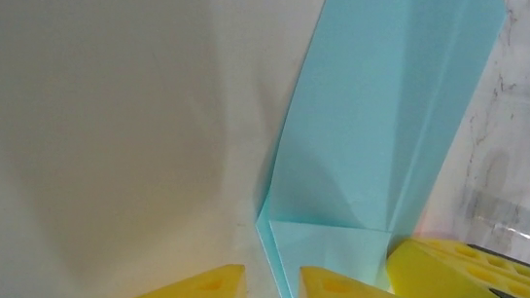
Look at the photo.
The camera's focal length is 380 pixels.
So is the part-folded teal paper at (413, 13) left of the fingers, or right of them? Compared with the jaws, the part-folded teal paper at (413, 13) is off to the right.
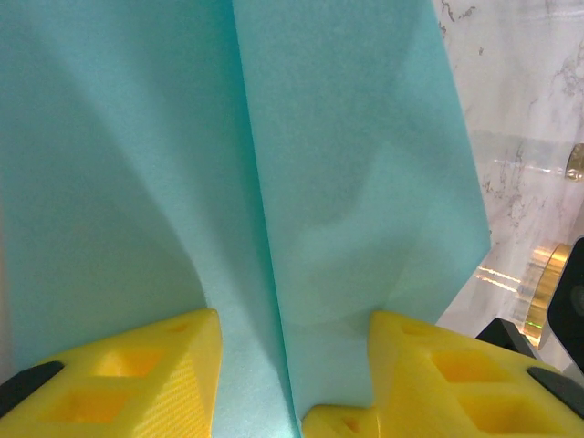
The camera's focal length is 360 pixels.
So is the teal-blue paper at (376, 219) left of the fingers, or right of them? Compared with the jaws, the teal-blue paper at (376, 219) is off to the right.
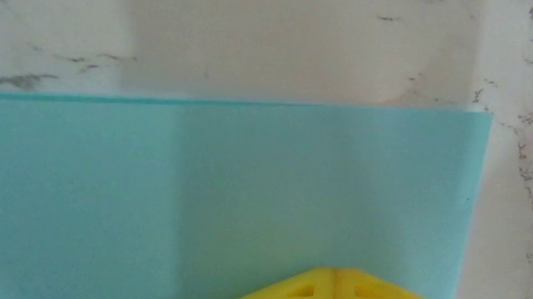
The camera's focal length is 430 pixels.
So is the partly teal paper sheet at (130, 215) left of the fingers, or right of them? Compared with the jaws, the partly teal paper sheet at (130, 215) is off to the left.
